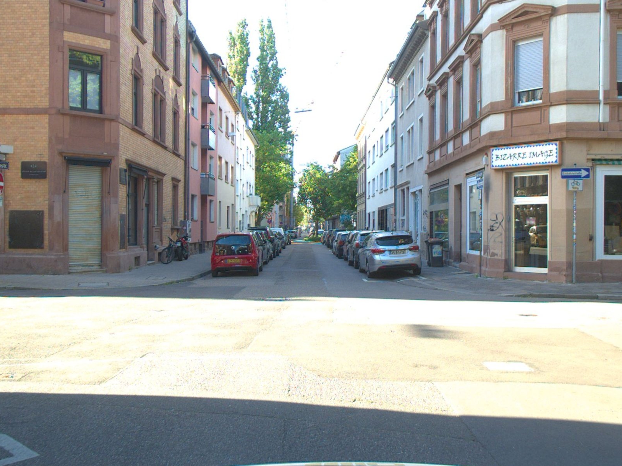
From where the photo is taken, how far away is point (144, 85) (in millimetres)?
23551

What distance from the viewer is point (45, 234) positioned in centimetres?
1914

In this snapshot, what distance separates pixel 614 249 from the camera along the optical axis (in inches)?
727

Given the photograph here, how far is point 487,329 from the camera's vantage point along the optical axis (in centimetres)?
969

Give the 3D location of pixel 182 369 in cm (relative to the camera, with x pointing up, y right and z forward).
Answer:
(-143, -141, 692)

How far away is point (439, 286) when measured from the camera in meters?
17.9

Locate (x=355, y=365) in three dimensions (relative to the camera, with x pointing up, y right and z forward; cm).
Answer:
(-143, 50, 712)

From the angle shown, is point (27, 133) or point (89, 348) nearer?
point (89, 348)

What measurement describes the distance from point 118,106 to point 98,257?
470 centimetres

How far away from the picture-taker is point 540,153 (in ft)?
59.3

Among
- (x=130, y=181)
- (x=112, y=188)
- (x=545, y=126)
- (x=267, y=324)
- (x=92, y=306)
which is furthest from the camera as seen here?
(x=130, y=181)

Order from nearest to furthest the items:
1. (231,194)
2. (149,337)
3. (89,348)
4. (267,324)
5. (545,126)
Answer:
(89,348), (149,337), (267,324), (545,126), (231,194)

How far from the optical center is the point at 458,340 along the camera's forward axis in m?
8.71

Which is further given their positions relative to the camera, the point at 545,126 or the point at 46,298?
the point at 545,126

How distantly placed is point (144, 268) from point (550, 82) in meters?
15.1

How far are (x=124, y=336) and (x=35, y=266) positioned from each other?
11220mm

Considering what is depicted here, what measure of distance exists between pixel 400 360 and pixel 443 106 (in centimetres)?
2115

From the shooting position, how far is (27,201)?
19198 mm

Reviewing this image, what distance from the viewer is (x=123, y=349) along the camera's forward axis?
26.9 ft

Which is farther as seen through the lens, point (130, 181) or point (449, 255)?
point (449, 255)

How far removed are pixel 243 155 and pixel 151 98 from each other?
116 feet

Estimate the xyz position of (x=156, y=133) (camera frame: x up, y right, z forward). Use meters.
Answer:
(3.96, -6.44, 26.23)

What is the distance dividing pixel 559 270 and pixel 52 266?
1496cm
